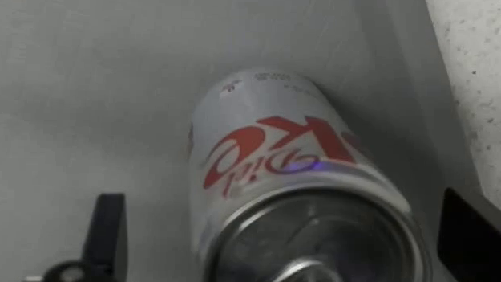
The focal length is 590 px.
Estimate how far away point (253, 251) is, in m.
0.13
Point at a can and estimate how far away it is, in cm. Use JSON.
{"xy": [316, 267], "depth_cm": 13.3}
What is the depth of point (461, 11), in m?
0.22
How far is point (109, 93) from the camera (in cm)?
23.0
